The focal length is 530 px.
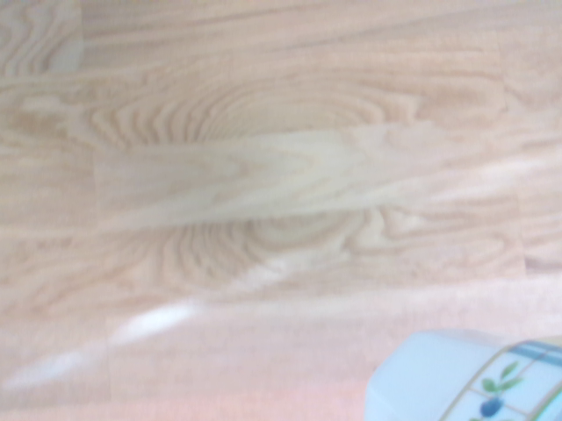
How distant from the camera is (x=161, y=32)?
328 millimetres

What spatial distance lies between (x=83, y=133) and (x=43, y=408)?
0.165 m

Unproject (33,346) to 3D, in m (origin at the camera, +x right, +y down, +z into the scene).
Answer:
(-0.146, 0.080, 0.319)

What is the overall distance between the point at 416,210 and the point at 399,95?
0.071 metres

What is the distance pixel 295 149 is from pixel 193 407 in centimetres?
16.6

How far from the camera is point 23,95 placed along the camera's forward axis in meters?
0.327

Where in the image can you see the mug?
[465, 380]

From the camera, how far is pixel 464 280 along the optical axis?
1.044 feet

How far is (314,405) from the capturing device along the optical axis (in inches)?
12.45

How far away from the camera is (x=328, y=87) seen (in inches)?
12.80

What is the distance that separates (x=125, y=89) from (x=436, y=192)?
0.199 metres

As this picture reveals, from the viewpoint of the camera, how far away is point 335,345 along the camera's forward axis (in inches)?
12.50

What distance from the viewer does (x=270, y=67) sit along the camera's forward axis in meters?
0.326

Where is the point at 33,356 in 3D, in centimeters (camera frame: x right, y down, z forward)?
(-14.6, 8.6, 31.8)

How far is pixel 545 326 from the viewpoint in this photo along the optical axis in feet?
1.040
